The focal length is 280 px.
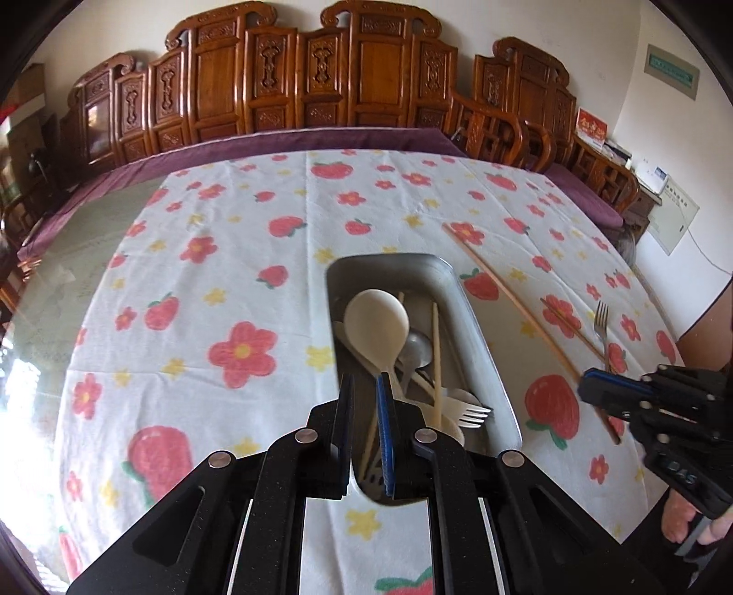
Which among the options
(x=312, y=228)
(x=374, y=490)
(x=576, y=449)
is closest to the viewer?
(x=374, y=490)

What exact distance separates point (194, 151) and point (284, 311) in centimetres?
103.0

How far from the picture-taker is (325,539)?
0.16m

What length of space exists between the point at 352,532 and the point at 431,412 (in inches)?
4.58

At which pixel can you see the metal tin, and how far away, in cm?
(485, 361), 21.0 cm

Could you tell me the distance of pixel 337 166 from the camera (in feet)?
1.61

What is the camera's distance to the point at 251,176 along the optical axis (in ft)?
1.50

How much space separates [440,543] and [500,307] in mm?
305

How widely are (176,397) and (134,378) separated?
0.206 feet

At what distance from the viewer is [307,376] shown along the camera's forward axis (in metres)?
0.24

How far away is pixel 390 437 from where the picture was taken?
3.15 inches

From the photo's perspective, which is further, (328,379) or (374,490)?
(328,379)

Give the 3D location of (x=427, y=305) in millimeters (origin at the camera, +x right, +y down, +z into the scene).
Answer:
(66, -7, 298)

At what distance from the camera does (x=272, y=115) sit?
92.7 centimetres

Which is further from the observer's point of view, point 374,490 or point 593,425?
point 593,425

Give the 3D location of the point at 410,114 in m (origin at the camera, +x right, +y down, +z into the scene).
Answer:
(0.196, -0.867, 1.009)

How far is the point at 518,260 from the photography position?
369mm

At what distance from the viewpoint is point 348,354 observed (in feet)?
0.82
